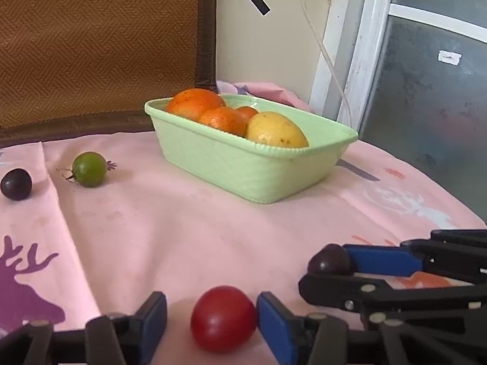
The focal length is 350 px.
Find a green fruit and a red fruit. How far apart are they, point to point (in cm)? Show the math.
Green fruit: pixel (89, 169), depth ~ 25.8 cm
Red fruit: pixel (223, 318), depth ~ 13.6 cm
Difference in the image plane ~ 13.0 cm
Depth difference = 25.8 - 13.6 = 12.2 cm
Distance = sqrt(difference in the image plane**2 + depth difference**2) = sqrt(13.0**2 + 12.2**2) = 17.8 cm
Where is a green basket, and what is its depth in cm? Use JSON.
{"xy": [254, 176], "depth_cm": 26.2}
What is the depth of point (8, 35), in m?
0.341
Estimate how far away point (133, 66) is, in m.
0.451
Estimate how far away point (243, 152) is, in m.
0.249
